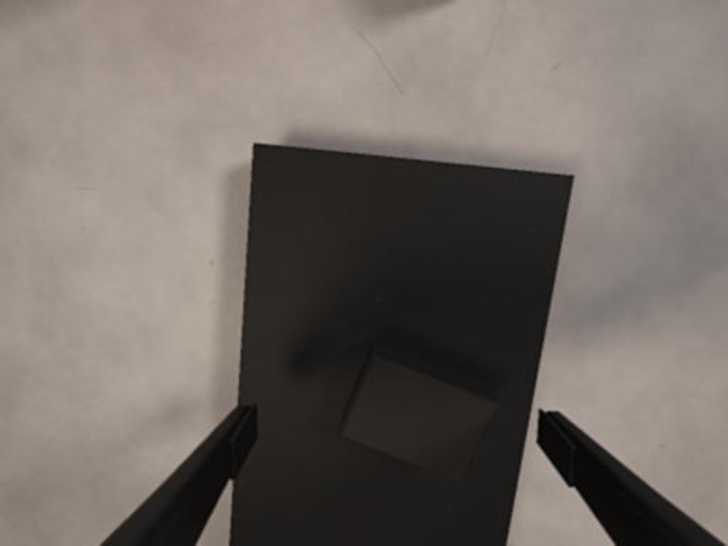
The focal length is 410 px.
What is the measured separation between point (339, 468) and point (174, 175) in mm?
171

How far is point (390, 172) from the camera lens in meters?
0.17

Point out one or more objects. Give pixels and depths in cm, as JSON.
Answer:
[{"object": "box", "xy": [408, 290], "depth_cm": 18.3}]

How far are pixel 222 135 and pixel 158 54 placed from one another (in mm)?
50

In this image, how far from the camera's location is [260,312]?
0.19m

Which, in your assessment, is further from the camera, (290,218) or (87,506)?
(87,506)

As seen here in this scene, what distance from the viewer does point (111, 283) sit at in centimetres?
22.4

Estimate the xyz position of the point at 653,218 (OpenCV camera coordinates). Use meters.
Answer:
(0.146, -0.028, 0.204)

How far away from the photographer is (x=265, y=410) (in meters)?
0.20

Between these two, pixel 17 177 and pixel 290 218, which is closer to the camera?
pixel 290 218

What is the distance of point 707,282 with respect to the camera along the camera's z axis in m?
0.21

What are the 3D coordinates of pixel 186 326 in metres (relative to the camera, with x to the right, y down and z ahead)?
(-0.098, 0.030, 0.225)

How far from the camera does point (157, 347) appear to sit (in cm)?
22.8

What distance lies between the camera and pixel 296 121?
0.21 metres

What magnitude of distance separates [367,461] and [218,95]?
19.7 cm

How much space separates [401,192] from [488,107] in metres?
0.07

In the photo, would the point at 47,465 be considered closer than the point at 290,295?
No

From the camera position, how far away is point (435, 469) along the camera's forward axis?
170 mm
